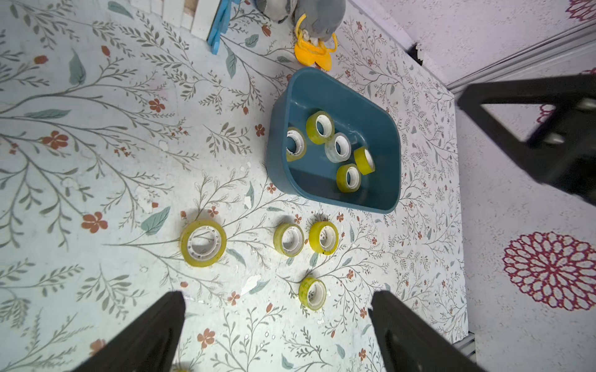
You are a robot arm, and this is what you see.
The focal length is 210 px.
Q1. Distance, the teal storage box located at (384, 180) to pixel (422, 360)?
A1. Just about 36.3 cm.

Q2. Distance, pixel (282, 290) to pixel (93, 75)?
A2. Just about 32.7 cm.

Q3. Distance, pixel (207, 169) to pixel (367, 50)?
A3. Just about 45.1 cm.

Q4. Distance, pixel (480, 55) to pixel (338, 194)?
A4. Just about 67.3 cm.

Q5. Does pixel (480, 55) or pixel (93, 75) sit farther from the camera?
A5. Pixel (480, 55), by depth.

Q6. How do pixel (282, 290) and the teal storage box located at (384, 180) compare, which is closer to the camera?
A6. Pixel (282, 290) is in front.

Q7. From the camera's point of view, how much farther is pixel (338, 194) than pixel (207, 169)?
A7. By about 11.4 cm.

